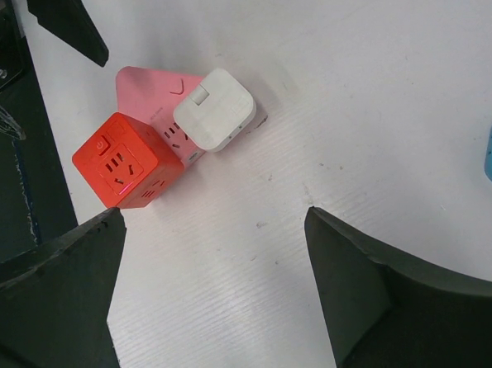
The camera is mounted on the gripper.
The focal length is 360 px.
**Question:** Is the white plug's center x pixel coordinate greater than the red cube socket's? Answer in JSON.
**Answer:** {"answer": "yes"}

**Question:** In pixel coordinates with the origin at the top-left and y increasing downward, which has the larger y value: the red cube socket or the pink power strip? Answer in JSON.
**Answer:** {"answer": "the red cube socket"}

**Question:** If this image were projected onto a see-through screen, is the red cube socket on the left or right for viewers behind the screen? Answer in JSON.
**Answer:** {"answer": "right"}

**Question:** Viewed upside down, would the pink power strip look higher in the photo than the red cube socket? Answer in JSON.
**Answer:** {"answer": "no"}

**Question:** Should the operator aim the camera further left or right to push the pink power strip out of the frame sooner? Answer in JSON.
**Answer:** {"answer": "right"}

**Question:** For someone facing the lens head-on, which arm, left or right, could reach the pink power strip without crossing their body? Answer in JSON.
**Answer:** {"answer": "right"}

